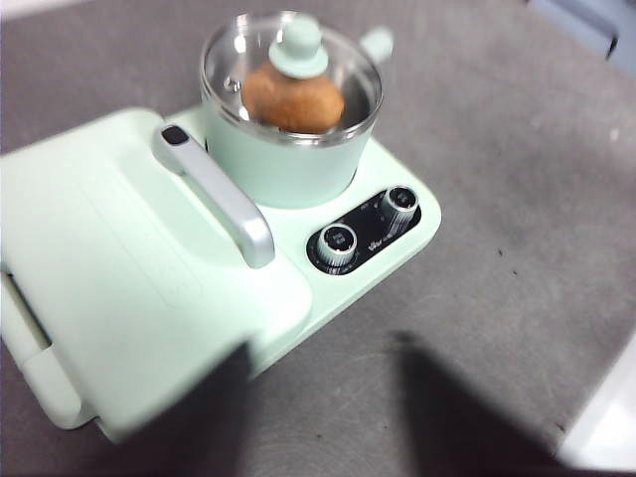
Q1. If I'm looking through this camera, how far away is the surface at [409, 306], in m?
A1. 0.454 m.

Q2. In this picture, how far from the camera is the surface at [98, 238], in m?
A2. 0.338 m.

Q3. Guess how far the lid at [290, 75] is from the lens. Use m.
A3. 0.369 m.

